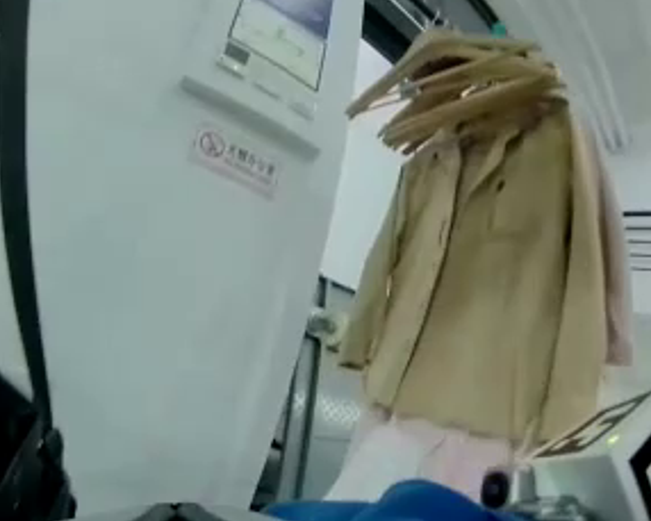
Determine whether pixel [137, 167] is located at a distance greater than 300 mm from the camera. yes
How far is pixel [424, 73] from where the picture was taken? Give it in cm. Roughly 82.2 cm.
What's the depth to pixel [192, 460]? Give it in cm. 69.3 cm from the camera.
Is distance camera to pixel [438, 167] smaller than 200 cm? yes
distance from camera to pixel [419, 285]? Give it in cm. About 75.7 cm from the camera.
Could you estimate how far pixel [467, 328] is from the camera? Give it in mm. About 634 mm from the camera.
